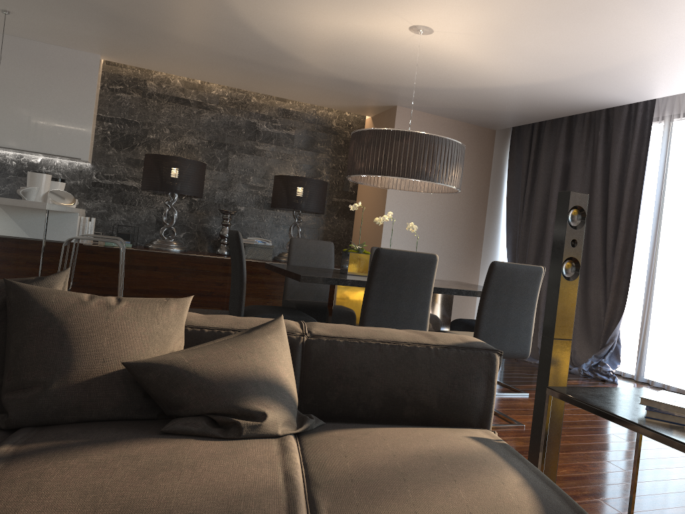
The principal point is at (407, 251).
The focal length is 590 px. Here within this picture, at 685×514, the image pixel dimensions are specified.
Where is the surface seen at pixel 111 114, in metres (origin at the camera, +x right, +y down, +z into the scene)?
(-3.05, -1.41, 6.07)

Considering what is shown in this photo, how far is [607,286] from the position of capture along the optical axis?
18.6 feet

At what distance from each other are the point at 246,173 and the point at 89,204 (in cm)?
162

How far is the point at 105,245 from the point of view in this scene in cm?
545

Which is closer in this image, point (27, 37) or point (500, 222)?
point (27, 37)

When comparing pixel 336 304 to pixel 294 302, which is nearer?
pixel 336 304

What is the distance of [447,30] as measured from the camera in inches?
159

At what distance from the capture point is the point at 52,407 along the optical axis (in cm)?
144

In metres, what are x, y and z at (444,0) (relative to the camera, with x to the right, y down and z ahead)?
(0.23, -1.52, 3.58)

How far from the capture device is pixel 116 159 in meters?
6.10

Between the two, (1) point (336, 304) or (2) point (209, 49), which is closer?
(1) point (336, 304)

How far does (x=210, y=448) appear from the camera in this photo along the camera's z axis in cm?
138

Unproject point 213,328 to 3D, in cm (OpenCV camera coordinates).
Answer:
(-61, 24, 184)

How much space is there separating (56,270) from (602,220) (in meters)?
5.14

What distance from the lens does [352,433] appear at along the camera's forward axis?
5.43 feet

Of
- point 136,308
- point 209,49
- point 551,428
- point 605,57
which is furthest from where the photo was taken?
point 209,49

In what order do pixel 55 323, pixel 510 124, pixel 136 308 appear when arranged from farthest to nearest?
pixel 510 124 → pixel 136 308 → pixel 55 323

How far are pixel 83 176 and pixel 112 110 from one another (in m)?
0.74

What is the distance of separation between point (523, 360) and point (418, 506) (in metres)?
4.77

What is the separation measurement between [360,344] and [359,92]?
447 cm

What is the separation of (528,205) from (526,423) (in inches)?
139

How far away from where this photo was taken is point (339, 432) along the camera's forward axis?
1.66 m

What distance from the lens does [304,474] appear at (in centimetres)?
137
